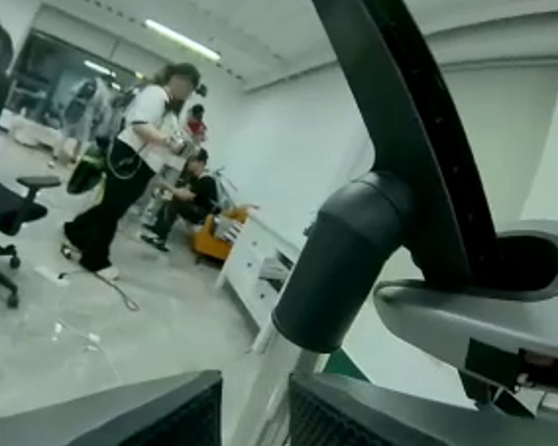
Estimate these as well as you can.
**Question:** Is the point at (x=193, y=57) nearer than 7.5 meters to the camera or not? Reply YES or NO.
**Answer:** YES

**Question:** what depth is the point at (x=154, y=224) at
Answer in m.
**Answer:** 2.97 meters

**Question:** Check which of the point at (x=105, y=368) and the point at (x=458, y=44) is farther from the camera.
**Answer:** The point at (x=458, y=44)

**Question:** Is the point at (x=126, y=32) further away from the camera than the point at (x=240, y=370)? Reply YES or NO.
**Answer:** YES

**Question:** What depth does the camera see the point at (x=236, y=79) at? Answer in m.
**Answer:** 4.89 meters

